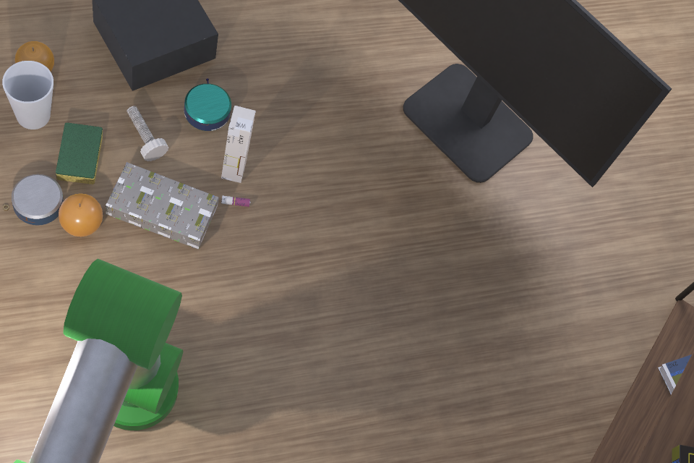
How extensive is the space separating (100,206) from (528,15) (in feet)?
2.57

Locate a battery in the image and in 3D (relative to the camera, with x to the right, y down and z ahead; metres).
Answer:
(236, 201), at (-0.197, -0.053, 2.054)

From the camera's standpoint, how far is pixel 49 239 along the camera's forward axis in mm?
1981

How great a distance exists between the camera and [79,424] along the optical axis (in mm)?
1447

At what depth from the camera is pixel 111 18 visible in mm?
2084

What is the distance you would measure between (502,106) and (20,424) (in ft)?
3.48

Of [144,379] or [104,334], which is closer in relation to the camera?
[104,334]

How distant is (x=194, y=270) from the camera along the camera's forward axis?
2.00m

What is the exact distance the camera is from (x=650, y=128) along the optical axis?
228.4cm

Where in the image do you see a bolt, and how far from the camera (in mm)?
(152, 144), 2035 mm

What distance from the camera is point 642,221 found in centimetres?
219.2

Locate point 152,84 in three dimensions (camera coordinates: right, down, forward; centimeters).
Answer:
(-35.9, -27.2, 213.9)

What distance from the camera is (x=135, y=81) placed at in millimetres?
2100

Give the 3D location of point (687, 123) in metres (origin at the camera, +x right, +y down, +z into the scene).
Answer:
(0.678, -0.215, 2.303)

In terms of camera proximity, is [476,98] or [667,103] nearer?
[476,98]

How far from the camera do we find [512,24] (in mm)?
1926

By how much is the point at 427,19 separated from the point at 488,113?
211mm

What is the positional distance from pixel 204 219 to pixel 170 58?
12.41 inches

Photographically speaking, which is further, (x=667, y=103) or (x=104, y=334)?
(x=667, y=103)
